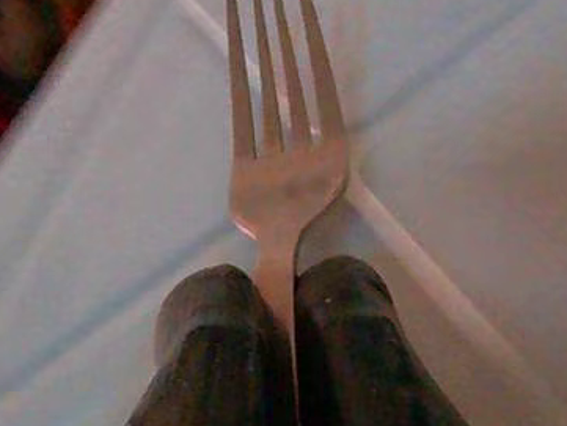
> Is the camera more than 71 mm away from the fork seen at <280, 140>?
Yes.
